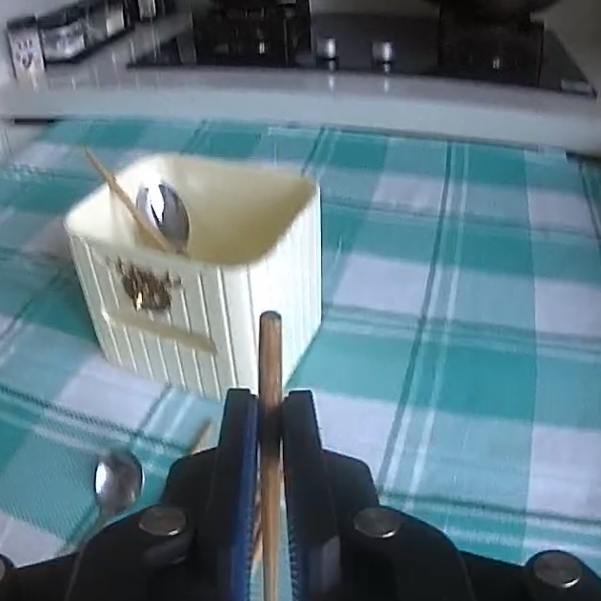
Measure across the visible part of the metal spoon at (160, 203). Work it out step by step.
Real span ≈ 5.4 cm
Edges: (145, 186), (189, 235)
Apparent span = √((189 - 145)² + (235 - 186)²) = 66 px
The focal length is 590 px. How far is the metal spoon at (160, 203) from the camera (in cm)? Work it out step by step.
Depth = focal length · real span / apparent span = 590 · 5.4 / 66 = 48.3 cm
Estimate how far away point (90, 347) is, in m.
0.476
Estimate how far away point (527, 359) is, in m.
0.425
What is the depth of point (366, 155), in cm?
72.8
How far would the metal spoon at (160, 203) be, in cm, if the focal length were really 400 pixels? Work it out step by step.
Depth = focal length · real span / apparent span = 400 · 5.4 / 66 = 32.7 cm
